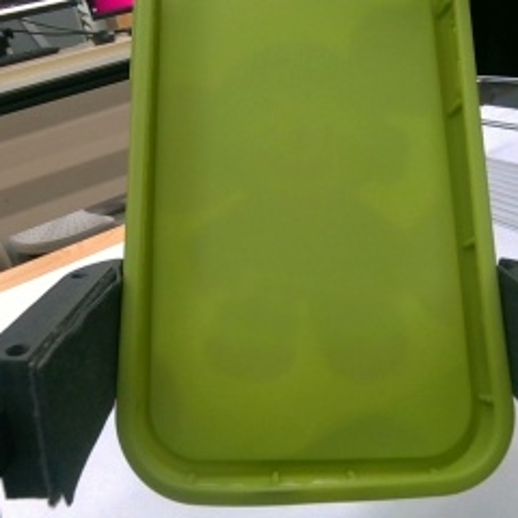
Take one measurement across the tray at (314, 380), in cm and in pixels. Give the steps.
Real size ≈ 7.2 cm
Opposite edges: (126, 252), (493, 252)
Size in the image = 493 - 126 = 367 px
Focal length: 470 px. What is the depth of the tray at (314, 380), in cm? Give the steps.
Depth = focal length · real size / size in the image = 470 · 7.2 / 367 = 9.2 cm
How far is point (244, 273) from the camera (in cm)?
9.6
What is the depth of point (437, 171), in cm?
10.6
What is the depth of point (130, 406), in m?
0.081
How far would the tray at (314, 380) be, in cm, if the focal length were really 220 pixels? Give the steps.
Depth = focal length · real size / size in the image = 220 · 7.2 / 367 = 4.3 cm
